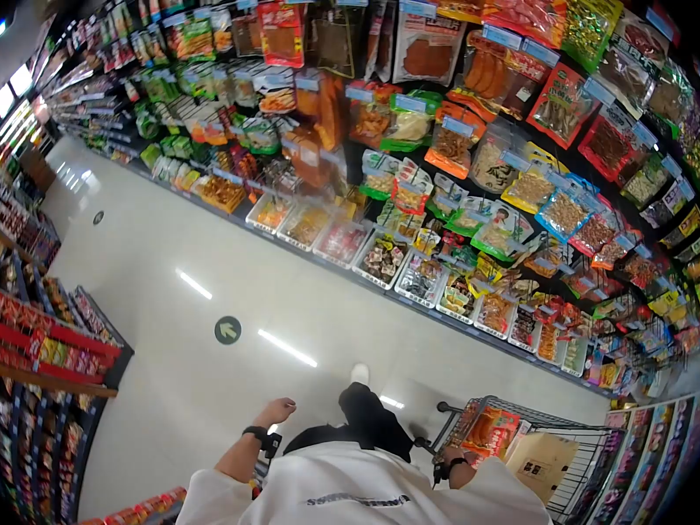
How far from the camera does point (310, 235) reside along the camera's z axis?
1.606 meters

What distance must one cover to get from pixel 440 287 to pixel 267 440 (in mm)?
1223

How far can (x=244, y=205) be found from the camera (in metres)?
1.687

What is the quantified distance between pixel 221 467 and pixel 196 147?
71.68 inches

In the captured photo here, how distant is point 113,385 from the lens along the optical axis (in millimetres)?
1183

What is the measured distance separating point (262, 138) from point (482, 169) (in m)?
1.004

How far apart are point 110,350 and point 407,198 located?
1939 mm

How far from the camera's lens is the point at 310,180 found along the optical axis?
1.275 meters

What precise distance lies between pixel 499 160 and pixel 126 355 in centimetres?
228.0

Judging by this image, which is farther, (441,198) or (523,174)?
(441,198)

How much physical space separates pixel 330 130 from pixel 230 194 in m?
1.016

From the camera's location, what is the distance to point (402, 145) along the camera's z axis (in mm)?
863

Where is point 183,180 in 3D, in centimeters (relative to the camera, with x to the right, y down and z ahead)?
(-128.4, -63.9, 172.6)

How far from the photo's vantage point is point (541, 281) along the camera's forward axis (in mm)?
1101

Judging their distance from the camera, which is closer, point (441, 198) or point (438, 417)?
point (441, 198)

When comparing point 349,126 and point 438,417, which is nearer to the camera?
point 349,126

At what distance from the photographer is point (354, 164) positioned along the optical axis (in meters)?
1.015

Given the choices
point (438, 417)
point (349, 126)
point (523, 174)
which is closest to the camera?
point (523, 174)

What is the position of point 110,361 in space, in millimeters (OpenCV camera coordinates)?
(-1567, 660, 1142)

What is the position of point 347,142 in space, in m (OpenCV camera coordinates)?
(-0.007, -0.448, 0.931)

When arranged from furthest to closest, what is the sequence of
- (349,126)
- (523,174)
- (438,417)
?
(438,417)
(349,126)
(523,174)

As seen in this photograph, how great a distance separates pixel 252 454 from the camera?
1.432ft

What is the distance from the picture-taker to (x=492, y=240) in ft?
3.476
